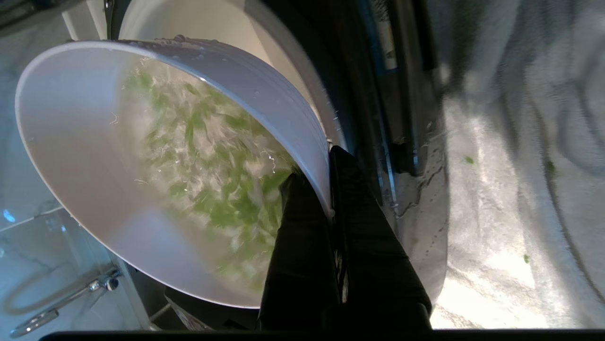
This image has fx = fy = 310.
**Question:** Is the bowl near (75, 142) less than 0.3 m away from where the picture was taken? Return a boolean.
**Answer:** true

